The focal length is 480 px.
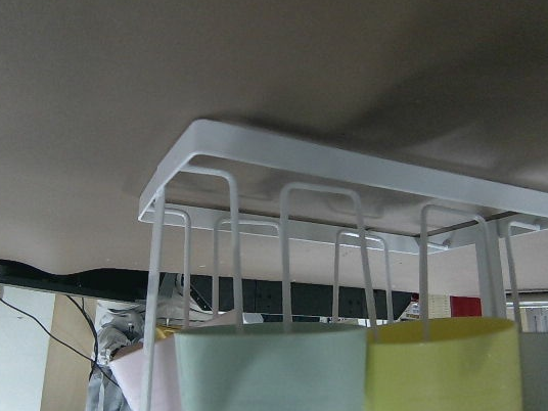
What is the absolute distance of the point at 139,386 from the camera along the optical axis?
0.787 ft

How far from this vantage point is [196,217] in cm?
30.8

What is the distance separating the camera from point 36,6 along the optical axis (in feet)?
0.399

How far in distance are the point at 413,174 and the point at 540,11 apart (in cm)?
10.7

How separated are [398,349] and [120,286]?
519 mm

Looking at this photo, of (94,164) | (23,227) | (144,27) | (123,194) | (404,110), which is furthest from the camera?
(23,227)

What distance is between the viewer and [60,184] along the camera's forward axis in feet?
0.864

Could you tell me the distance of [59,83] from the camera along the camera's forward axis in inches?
6.22

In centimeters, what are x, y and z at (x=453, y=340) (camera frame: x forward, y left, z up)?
(17.6, -6.7, -5.1)

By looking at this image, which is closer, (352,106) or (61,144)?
(352,106)

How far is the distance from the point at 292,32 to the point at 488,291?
235mm

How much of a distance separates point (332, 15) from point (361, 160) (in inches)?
3.63

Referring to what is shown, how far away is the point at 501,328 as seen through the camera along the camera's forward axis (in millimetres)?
190

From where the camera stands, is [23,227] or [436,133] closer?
[436,133]

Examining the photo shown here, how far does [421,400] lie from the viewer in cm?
17.8

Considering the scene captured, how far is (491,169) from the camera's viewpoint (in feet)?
0.735

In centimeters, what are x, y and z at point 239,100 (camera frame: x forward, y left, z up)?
(16.6, 1.2, 3.6)

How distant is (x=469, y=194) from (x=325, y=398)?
0.127 m

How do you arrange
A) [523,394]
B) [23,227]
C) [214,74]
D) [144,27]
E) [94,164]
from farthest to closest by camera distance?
[23,227]
[94,164]
[523,394]
[214,74]
[144,27]

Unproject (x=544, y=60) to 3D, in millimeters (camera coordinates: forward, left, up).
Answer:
(138, -79, 42)

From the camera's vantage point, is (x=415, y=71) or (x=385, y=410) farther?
(x=385, y=410)

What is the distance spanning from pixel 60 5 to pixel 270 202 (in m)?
0.179

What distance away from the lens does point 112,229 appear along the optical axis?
373 mm
